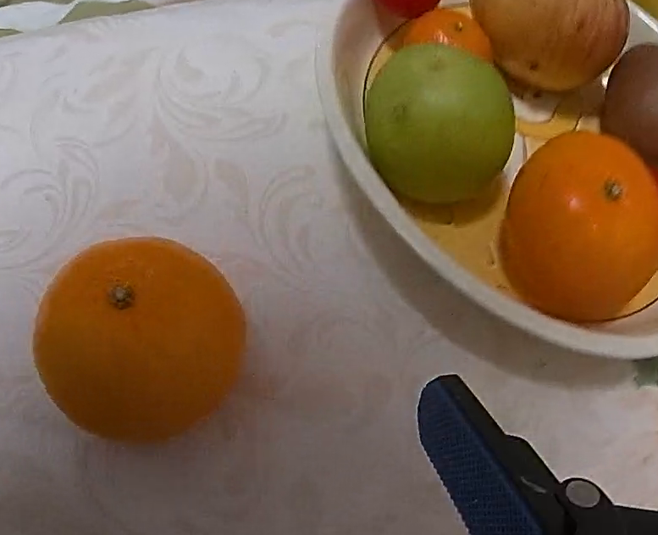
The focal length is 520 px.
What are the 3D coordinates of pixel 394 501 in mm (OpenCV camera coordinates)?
(23, 71, 149)

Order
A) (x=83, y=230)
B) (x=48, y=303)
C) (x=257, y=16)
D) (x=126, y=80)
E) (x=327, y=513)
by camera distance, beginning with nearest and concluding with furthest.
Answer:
(x=48, y=303) → (x=327, y=513) → (x=83, y=230) → (x=126, y=80) → (x=257, y=16)

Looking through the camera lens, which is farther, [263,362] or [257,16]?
[257,16]

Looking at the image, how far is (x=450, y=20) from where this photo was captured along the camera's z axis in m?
0.18

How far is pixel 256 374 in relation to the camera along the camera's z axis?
0.528 ft

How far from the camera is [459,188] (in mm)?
162

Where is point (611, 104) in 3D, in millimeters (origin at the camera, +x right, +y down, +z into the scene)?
(125, -64, 192)

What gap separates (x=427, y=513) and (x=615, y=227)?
3.94 inches

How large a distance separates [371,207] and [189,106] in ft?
0.28

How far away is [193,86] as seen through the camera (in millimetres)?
207

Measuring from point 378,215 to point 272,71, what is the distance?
0.266ft

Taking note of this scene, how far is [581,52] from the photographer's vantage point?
0.17 m

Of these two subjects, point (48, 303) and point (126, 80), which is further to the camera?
point (126, 80)

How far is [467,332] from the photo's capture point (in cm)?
17.3

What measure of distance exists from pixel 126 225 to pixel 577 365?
0.17 meters

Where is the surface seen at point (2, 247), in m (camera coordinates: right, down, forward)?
(-0.121, -0.006, 0.168)

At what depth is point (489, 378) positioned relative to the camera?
167 mm

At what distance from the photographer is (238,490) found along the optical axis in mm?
145

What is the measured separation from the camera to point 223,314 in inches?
5.15

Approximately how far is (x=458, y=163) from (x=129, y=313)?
0.341 feet

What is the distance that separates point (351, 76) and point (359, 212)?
0.172ft

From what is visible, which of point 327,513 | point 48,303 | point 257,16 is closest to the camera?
point 48,303

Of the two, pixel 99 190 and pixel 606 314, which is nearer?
pixel 606 314
